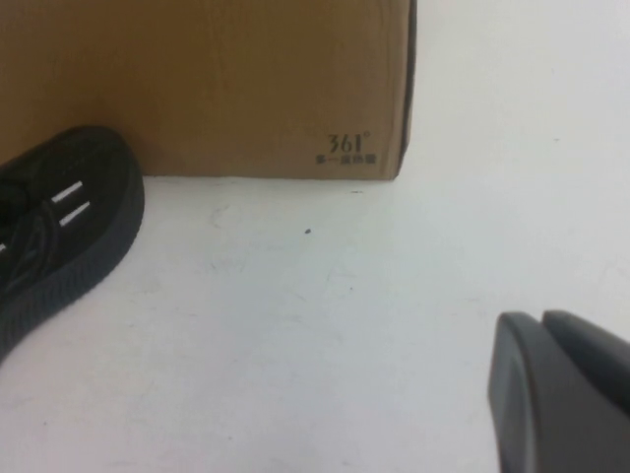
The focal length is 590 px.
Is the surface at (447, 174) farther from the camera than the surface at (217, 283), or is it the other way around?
Farther: the surface at (447, 174)

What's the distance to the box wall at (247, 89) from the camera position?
The camera is 13.7 inches from the box wall at (247, 89).

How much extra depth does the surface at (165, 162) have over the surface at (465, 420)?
The surface at (165, 162) is farther by 5.1 inches.

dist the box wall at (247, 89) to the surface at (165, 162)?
3.3 inches

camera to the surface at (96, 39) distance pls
Depth: 12.8 inches.

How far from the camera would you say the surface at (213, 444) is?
Around 10.3 inches.

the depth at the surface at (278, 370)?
11.5 inches or so.

